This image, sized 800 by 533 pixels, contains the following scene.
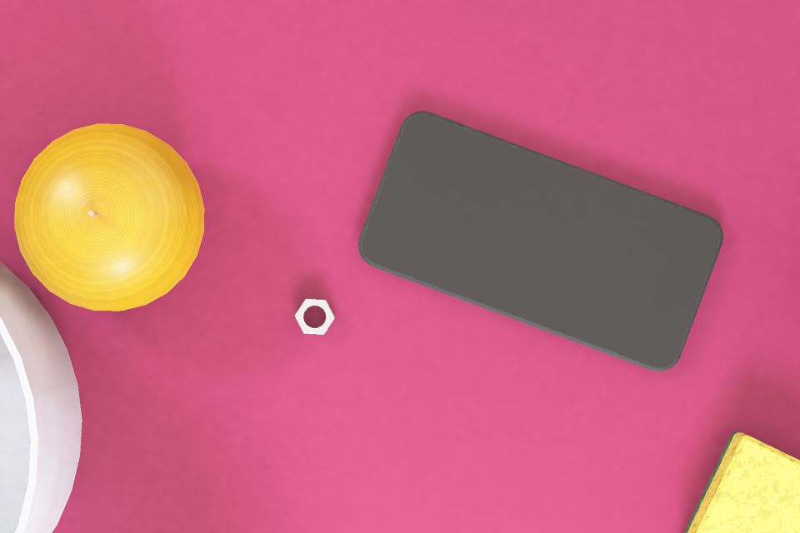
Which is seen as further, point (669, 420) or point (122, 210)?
point (669, 420)

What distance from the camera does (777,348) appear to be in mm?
846

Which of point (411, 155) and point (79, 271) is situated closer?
point (79, 271)

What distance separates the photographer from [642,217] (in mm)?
839

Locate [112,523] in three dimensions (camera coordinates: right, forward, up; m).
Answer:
(-0.135, 0.847, -0.121)

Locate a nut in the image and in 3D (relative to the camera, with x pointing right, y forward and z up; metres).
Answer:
(305,326), at (-0.044, 0.839, -0.028)

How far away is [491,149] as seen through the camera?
840mm

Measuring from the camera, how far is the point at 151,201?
2.547ft

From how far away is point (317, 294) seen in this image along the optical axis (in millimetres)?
848

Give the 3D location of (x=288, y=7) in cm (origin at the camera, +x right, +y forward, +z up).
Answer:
(-5.2, 84.9, 12.2)

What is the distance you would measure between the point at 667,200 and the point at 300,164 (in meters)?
0.173

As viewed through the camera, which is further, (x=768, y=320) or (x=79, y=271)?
(x=768, y=320)

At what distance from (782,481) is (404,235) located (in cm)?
20.6

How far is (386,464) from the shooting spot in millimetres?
847

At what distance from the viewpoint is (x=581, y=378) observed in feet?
2.778

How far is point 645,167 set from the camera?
2.780ft

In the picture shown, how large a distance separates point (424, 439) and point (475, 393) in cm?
3.2

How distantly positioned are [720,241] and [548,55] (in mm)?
119
